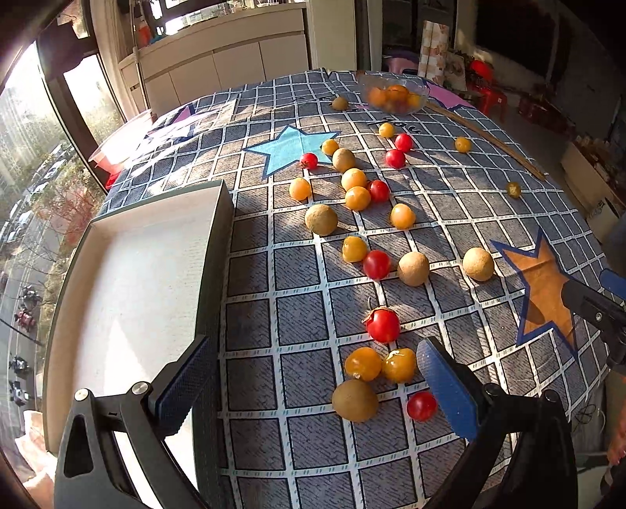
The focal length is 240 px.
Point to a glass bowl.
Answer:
[393,96]

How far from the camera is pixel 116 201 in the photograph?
0.894ft

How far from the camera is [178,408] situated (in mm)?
67

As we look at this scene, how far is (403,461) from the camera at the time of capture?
10.8 centimetres

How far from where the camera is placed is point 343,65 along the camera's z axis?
3.625 ft

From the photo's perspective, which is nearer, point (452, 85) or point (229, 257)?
point (229, 257)

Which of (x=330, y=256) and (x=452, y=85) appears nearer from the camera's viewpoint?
(x=330, y=256)

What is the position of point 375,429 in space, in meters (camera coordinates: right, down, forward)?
(0.037, 0.101, 0.123)

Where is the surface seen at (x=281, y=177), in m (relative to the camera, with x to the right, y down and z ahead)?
(-0.038, -0.099, 0.250)

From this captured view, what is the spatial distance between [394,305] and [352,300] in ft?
0.10

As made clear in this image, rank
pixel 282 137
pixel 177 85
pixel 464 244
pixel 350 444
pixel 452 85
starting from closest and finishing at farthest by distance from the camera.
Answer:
pixel 350 444, pixel 464 244, pixel 282 137, pixel 177 85, pixel 452 85

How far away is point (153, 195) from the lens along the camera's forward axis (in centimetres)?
26.6

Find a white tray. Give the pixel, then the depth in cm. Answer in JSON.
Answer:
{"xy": [129, 282], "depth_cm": 18.8}

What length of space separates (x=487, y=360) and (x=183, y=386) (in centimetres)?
18.8

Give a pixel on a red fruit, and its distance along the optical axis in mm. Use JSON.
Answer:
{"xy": [421, 406], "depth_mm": 118}

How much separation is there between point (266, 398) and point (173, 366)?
82 mm

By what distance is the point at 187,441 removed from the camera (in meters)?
0.12

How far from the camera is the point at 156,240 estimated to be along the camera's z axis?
0.21m

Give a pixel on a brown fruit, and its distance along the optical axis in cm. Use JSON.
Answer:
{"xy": [355, 400], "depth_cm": 11.8}

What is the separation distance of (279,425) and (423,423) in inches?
3.66

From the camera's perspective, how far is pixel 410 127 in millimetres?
304
